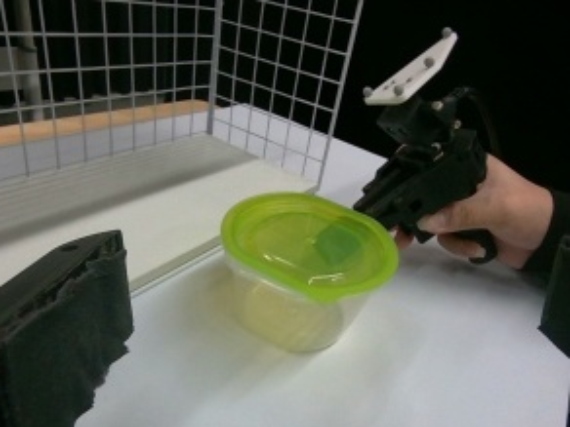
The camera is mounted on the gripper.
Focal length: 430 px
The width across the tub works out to 98 mm.
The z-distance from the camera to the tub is 283 mm.
